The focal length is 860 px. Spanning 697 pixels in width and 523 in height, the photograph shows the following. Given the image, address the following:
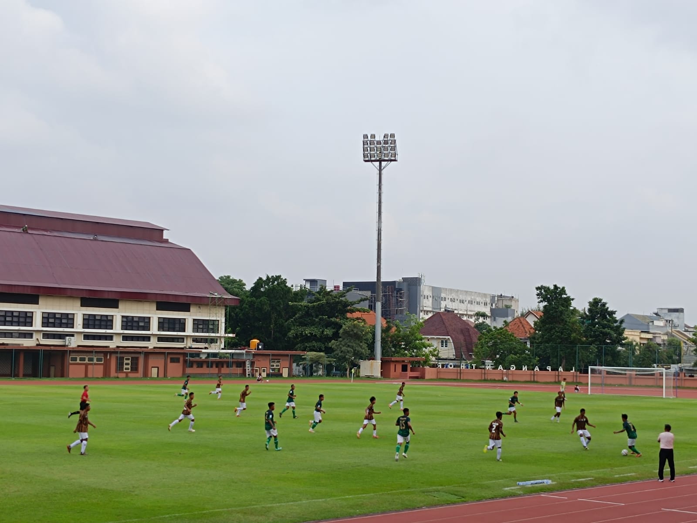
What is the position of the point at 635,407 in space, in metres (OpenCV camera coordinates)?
(20.09, 10.22, 59.91)

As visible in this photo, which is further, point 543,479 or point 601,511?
point 543,479

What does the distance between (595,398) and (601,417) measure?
2180 cm

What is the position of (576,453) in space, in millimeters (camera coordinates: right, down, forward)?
(8851, 7445, 33312)

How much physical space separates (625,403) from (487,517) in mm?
47591

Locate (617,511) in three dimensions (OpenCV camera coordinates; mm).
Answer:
(6786, 6291, 21609)

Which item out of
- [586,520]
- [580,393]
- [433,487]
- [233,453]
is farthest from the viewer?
[580,393]

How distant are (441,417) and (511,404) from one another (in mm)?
4288

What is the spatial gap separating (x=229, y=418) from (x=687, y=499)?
24.9 metres

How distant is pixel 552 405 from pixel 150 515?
4465cm

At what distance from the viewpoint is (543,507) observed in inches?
862

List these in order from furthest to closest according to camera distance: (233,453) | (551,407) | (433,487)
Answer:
(551,407)
(233,453)
(433,487)

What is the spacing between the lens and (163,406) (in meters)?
49.6

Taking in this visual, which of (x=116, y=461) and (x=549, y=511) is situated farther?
(x=116, y=461)

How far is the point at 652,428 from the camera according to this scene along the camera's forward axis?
44.3 m

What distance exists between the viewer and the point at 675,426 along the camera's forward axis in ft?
151

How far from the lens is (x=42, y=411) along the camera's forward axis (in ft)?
144

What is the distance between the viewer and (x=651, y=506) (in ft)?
73.3

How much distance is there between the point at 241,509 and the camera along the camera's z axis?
20750 millimetres

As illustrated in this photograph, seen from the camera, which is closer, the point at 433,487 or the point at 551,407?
the point at 433,487

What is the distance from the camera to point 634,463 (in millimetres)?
30734

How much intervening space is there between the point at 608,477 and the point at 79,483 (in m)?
16.2

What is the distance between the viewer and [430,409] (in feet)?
174
